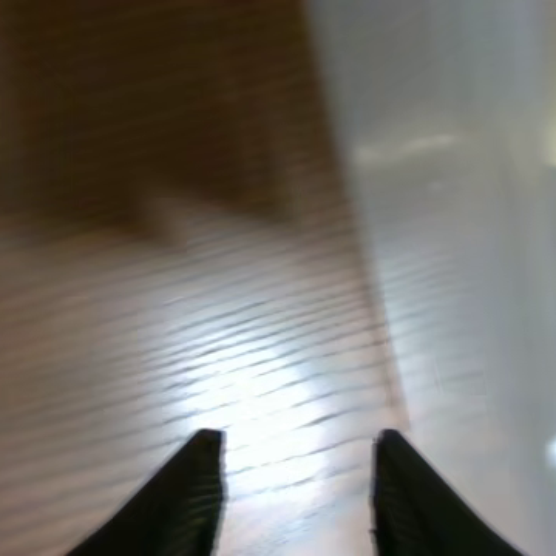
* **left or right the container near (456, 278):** right
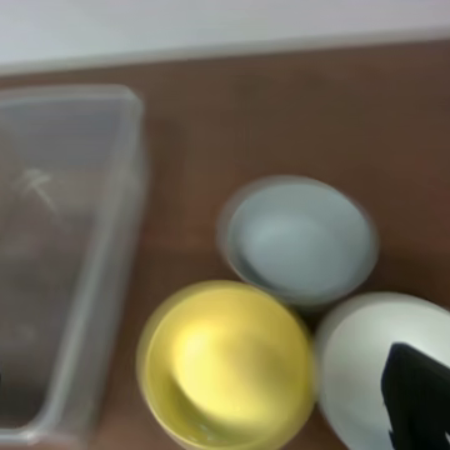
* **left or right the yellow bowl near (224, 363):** right
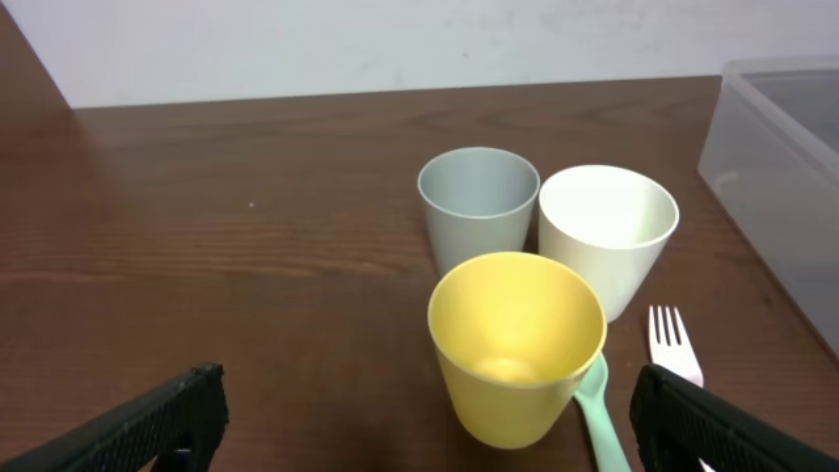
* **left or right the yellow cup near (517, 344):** right
